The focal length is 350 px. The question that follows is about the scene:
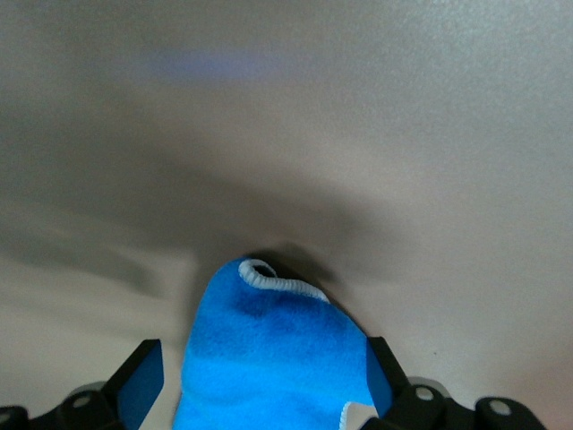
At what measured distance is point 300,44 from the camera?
0.343 ft

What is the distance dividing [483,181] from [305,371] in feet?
0.365

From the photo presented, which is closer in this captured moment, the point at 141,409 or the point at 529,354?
the point at 141,409

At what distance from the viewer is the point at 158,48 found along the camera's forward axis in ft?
0.349

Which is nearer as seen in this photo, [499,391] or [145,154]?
[145,154]

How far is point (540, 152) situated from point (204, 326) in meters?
0.146

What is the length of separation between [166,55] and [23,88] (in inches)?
2.03

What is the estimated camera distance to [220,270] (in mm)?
142

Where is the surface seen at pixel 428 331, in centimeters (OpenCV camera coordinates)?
(7.7, 6.4, 19.1)

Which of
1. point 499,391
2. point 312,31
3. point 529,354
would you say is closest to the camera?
point 312,31

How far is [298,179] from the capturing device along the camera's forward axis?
5.28 inches

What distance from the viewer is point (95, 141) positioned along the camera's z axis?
0.415 ft

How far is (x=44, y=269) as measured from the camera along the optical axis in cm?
16.8

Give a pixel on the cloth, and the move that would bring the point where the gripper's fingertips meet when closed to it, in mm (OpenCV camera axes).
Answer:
(269, 357), offset (3, 2, -14)

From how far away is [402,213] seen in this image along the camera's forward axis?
143 mm

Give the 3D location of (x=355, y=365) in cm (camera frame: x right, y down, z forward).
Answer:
(3.2, 7.2, 16.7)

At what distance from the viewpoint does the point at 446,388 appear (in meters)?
0.228

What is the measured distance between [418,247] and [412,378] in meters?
0.113
